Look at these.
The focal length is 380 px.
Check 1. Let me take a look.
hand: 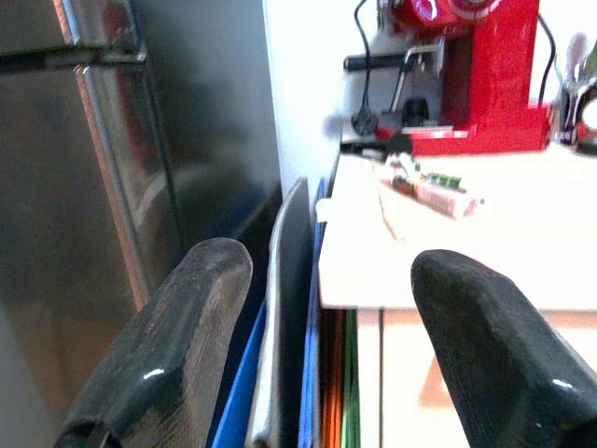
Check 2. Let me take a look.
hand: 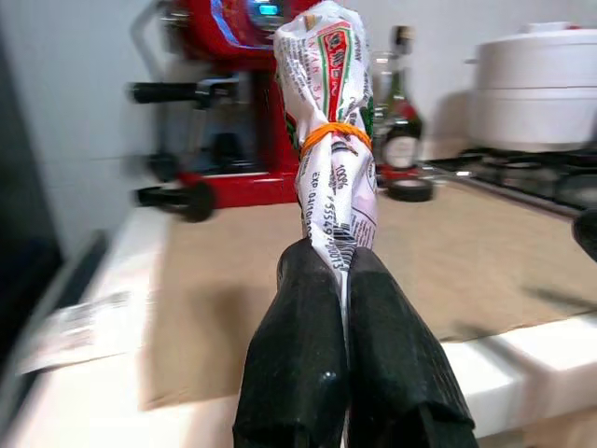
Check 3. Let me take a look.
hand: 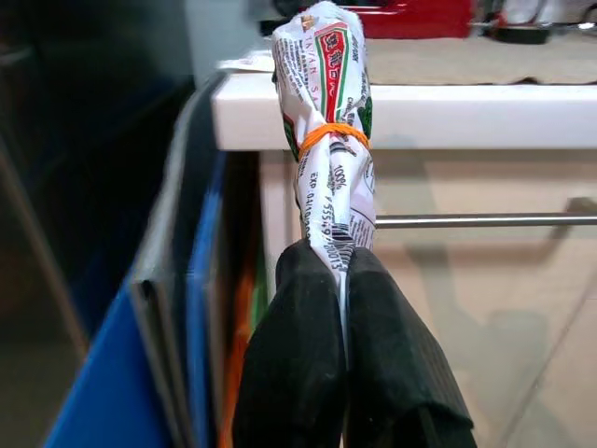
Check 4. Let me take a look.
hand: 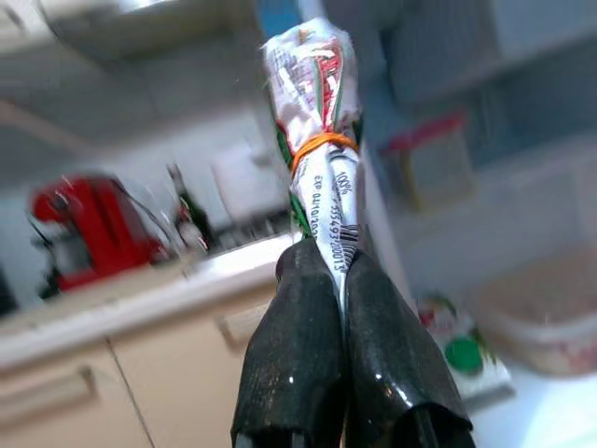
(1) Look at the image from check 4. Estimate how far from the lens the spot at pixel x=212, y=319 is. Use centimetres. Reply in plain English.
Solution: Depth: 63.5 centimetres.
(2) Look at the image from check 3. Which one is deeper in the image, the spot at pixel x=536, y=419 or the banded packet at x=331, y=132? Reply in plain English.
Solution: The spot at pixel x=536, y=419.
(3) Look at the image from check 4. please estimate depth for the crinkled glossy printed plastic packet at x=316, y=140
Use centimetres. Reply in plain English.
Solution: I'd estimate 10.8 centimetres.
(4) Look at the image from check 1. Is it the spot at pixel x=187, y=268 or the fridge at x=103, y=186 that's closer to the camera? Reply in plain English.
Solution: The spot at pixel x=187, y=268.
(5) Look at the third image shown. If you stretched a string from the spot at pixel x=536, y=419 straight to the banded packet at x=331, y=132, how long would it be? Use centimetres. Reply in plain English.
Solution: That's roughly 60.8 centimetres.
